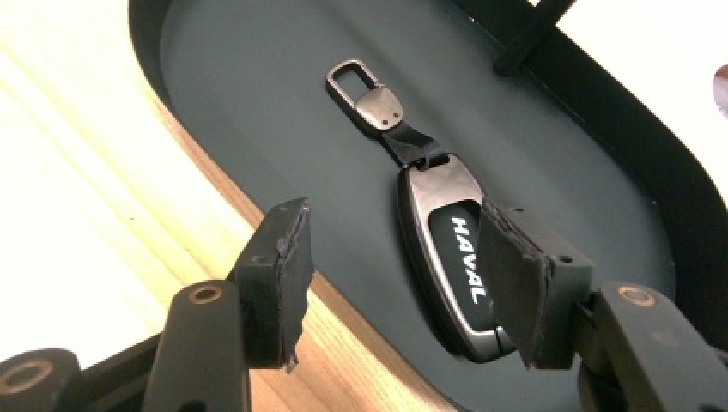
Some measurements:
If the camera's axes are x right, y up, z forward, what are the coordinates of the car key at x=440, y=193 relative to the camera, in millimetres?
(35, 6, 166)
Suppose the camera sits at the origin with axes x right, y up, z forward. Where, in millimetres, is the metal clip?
(8, 46, 182)
